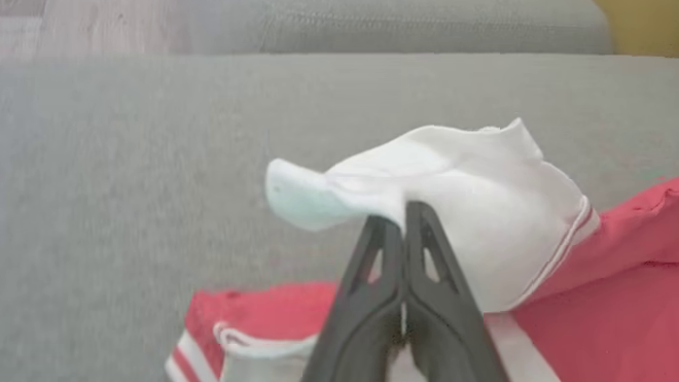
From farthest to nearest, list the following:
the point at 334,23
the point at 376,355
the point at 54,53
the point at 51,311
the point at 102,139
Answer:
the point at 54,53 > the point at 334,23 > the point at 102,139 > the point at 51,311 > the point at 376,355

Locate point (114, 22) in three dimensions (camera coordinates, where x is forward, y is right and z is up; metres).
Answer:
(1.074, -0.459, 0.348)

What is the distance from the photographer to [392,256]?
8.7 cm

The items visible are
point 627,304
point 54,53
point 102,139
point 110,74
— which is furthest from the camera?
point 54,53

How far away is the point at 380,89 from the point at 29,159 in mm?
220

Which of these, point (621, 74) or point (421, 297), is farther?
point (621, 74)

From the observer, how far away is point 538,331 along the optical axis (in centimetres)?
22.8

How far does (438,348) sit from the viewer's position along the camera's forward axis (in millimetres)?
72

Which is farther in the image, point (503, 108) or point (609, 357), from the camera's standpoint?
point (503, 108)

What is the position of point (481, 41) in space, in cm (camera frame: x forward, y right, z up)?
(60.1, 17.6, 18.5)

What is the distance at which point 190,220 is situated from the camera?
255mm

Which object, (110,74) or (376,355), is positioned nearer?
(376,355)

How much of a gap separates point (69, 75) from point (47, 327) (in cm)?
19.1

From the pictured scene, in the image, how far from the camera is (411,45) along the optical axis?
0.572m

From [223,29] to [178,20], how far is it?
0.591 m

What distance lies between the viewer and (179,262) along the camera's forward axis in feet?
0.779

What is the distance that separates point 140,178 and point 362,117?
0.463ft

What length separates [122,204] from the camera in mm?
257

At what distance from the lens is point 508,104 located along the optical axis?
1.243ft

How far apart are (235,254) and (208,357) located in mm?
59

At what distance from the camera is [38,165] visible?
272 millimetres

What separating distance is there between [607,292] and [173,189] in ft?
0.763

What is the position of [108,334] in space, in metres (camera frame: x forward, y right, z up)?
(0.211, -0.091, -0.057)
